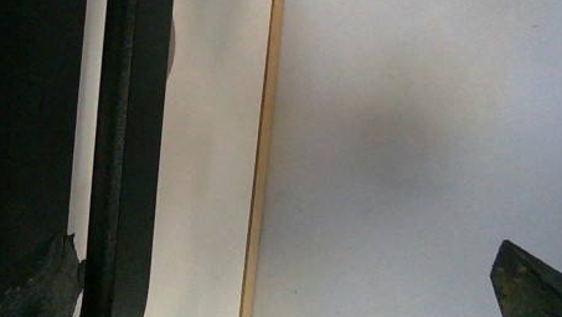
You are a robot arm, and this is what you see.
I need to center on the black bar handle located at <130, 106>. Shift left or right? left
What is the distance between the camera and the black bar handle located at <130, 106>? 8.9cm
wrist cam: the black bar handle located at <130, 106> above or below the jaws' center line, how far up: 3.1cm
